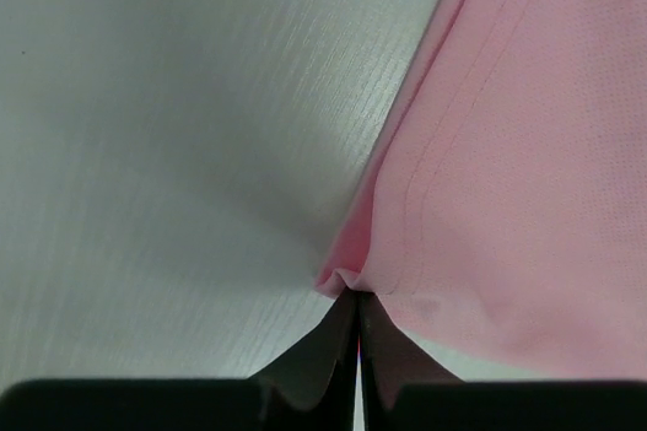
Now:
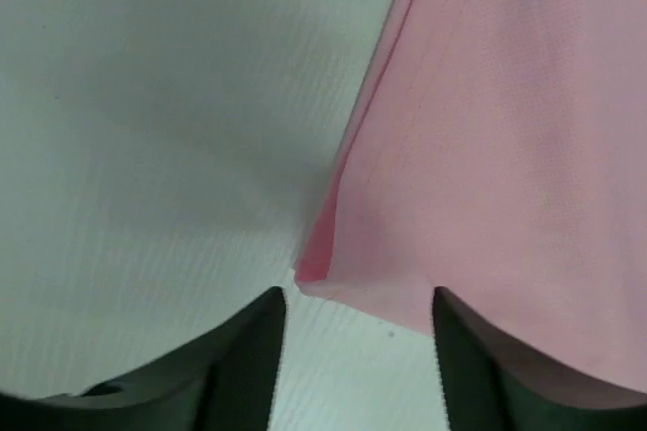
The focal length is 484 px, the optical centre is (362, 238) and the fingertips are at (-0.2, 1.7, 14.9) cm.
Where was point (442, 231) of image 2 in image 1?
[496, 236]
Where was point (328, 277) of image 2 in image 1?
[362, 277]
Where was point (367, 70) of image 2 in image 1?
[419, 46]
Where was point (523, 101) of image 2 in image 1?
[609, 85]
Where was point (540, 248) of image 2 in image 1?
[605, 260]
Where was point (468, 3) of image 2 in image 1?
out of view
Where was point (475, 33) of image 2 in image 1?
out of view
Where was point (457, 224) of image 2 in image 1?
[513, 229]
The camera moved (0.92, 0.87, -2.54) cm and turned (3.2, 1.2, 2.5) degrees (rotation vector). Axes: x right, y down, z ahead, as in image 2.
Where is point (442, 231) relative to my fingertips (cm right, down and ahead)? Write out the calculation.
In image 1: (496, 236)
Lens distortion: small
With the camera's turn undone = (496, 236) rotated by (-3.2, -1.2, -2.5) degrees = (486, 257)
Parallax in x = 486 - 442 = 44 px
Pixels from centre = 486 - 362 = 124 px
Depth = (focal length × move right - pixels from centre × move ahead) / parallax = (484 × 0.92 - 124 × (-2.54)) / 44 = (445.28 - (-314.96)) / 44 = 760.24 / 44 = 17.3 cm
Right of the camera = (x - centre x) × depth / focal length = (442 - 362) × 17.3 / 484 = 2.9 cm
Down from the camera = (y - centre y) × depth / focal length = (231 - 238) × 17.3 / 484 = -0.3 cm
From the fingertips = (right, down, depth) - fingertips = (2.9, -0.3, 17.3) - (-0.2, 1.7, 14.9) = (3.1, -2.0, 2.4) cm
Between the fingers? no
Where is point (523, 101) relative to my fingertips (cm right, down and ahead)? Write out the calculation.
In image 1: (609, 85)
Lens distortion: small
With the camera's turn undone = (609, 85) rotated by (-3.2, -1.2, -2.5) degrees = (586, 106)
Parallax in x = 586 - 523 = 63 px
Pixels from centre = 586 - 362 = 224 px
Depth = (focal length × move right - pixels from centre × move ahead) / parallax = (484 × 0.92 - 224 × (-2.54)) / 63 = (445.28 - (-568.96)) / 63 = 1014.24 / 63 = 16.1 cm
Right of the camera = (x - centre x) × depth / focal length = (523 - 362) × 16.1 / 484 = 5.4 cm
Down from the camera = (y - centre y) × depth / focal length = (101 - 238) × 16.1 / 484 = -4.6 cm
From the fingertips = (right, down, depth) - fingertips = (5.4, -4.6, 16.1) - (-0.2, 1.7, 14.9) = (5.6, -6.3, 1.2) cm
Between the fingers? no
